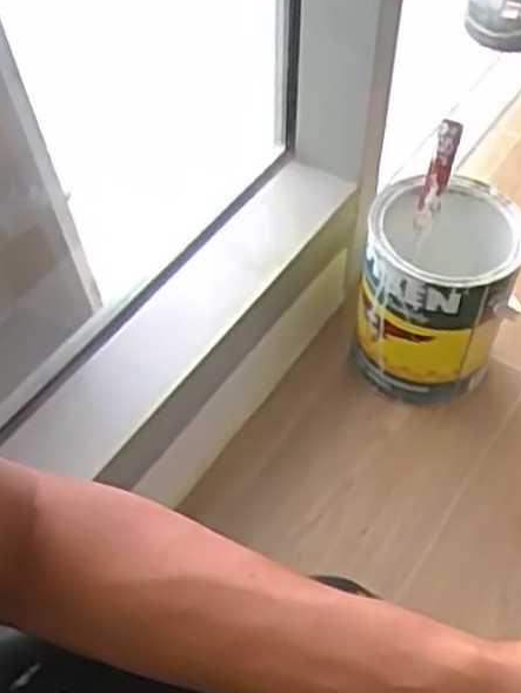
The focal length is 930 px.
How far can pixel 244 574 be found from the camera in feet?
1.43

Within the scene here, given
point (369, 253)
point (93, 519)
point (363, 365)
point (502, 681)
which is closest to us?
point (502, 681)

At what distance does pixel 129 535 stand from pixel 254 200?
2.057ft

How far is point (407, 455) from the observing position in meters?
1.03

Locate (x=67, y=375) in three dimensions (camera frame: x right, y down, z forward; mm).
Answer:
(-195, 31, 977)

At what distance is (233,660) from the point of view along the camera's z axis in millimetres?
427

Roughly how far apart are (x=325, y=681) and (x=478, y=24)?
42.27 inches

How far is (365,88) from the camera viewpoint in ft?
3.57

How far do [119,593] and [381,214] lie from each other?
24.89 inches

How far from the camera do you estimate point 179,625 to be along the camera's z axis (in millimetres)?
434

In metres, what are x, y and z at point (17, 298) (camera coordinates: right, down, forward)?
(-0.297, -0.055, 1.199)

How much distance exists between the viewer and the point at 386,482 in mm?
1016

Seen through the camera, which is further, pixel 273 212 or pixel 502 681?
pixel 273 212

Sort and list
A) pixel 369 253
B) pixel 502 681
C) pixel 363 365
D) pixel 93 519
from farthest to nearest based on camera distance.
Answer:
pixel 363 365 → pixel 369 253 → pixel 93 519 → pixel 502 681

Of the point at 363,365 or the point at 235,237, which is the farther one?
the point at 363,365

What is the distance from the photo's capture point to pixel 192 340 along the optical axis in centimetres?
96.2

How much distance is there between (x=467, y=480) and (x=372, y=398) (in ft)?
0.49

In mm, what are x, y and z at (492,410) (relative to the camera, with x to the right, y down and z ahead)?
(269, 74, 1058)

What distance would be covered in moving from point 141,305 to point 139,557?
0.53m

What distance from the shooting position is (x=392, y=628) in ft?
1.35

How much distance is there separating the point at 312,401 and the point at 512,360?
25.6cm

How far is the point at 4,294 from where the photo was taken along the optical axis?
1.20 meters
